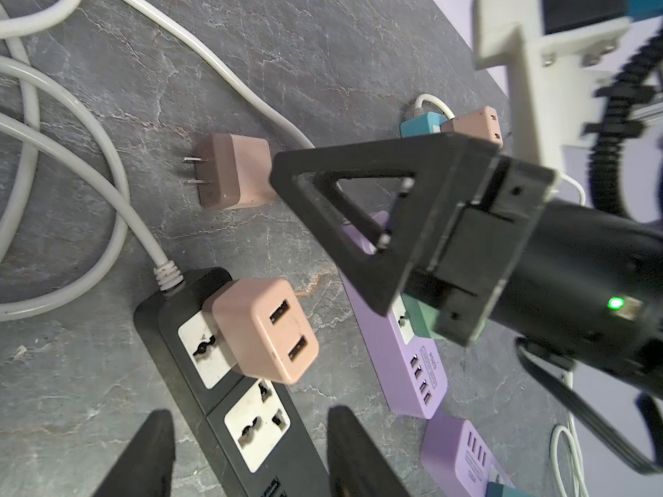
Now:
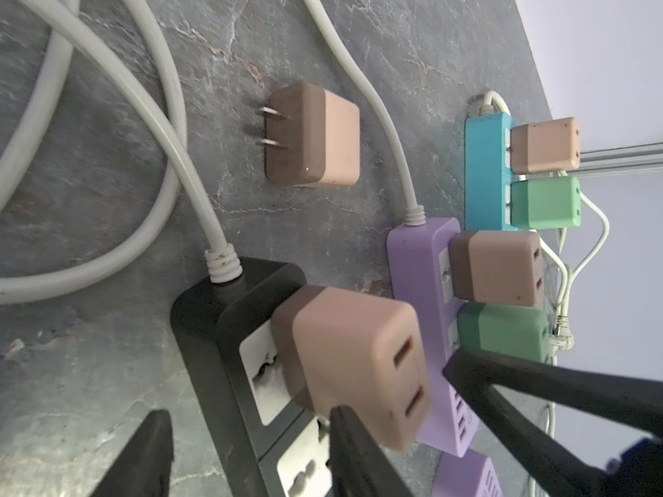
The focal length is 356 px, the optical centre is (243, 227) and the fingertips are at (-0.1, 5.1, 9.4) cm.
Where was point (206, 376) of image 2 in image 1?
[162, 359]
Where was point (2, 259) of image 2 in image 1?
[5, 293]
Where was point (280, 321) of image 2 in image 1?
[207, 310]
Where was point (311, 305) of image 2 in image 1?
[224, 293]
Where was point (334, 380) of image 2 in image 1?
[241, 342]
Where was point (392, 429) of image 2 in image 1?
[276, 367]
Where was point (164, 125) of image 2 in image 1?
[108, 187]
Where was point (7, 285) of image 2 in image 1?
[10, 308]
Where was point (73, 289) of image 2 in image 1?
[54, 307]
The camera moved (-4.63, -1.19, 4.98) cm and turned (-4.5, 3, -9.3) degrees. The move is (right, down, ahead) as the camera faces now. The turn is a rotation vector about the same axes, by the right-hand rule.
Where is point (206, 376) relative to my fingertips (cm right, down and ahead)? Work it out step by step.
Same point in image 1: (162, 359)
Lens distortion: small
Corrected for the turn = (162, 359) rotated by (4.5, -3, 9.3) degrees = (126, 314)
Disparity in x = 126 − 206 = -80 px
Pixels from centre = 126 − 243 = -117 px
Depth = (focal length × move right − pixels from centre × move ahead) / disparity = (356 × (-4.63) − (-117) × 4.98) / (-80) = (-1648.28 − (-582.66)) / (-80) = -1065.62 / (-80) = 13.3 cm
Right of the camera ≈ -1.4 cm
Down from the camera ≈ 5.3 cm
Offset = (right, down, depth) − fingertips = (-1.4, 5.3, 13.3) − (-0.1, 5.1, 9.4) = (-1.3, 0.2, 3.9) cm
Is that point where the fingertips would close? no
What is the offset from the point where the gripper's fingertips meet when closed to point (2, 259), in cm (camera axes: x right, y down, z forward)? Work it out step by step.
Same point in image 1: (5, 293)
Lens distortion: small, but non-square pixels can throw off triangulation
Depth ≈ 10.7 cm
Right of the camera = (x − centre x) × depth / focal length = (2 − 243) × 10.7 / 356 = -7.2 cm
Down from the camera = (y − centre y) × depth / focal length = (259 − 227) × 10.7 / 356 = 1.0 cm
Offset = (right, down, depth) − fingertips = (-7.2, 1.0, 10.7) − (-0.1, 5.1, 9.4) = (-7.1, -4.1, 1.3) cm
Is that point where the fingertips would close? no
